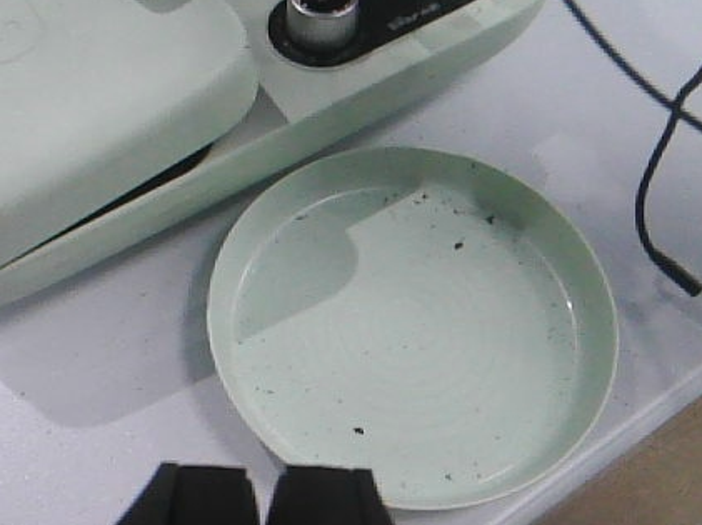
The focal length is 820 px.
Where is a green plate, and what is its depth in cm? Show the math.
Pixel: (416, 317)
Edge pixels: (223, 245), (603, 404)
Size in pixels = √((603 - 223)² + (404 - 245)²) = 412 px
True size ≈ 18.4 cm
Depth = focal length × true size / size in pixels = 820 × 18.4 / 412 = 36.6 cm
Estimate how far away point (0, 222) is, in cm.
31.1
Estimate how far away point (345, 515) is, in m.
0.101
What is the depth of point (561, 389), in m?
0.371
